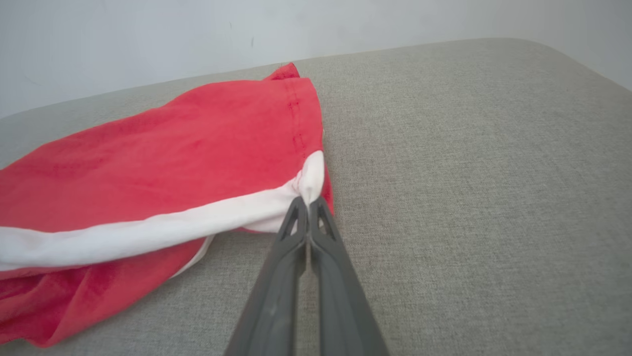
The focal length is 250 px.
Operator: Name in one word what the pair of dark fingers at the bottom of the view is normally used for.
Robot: Gripping
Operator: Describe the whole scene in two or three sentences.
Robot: A red piece of fabric with a white stripe lies on a grey woven surface, in front of a plain pale wall. Two dark gripper fingers reach in from the bottom of the view, with their tips at the white part of the fabric.
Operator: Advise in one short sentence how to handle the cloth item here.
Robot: Pinch it by an edge and lift it slowly so that it doesn't bunch up or snag.
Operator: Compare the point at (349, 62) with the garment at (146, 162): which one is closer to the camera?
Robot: the garment at (146, 162)
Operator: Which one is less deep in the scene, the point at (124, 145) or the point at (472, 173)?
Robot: the point at (472, 173)
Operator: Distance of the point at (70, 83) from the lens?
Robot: 59.6 cm
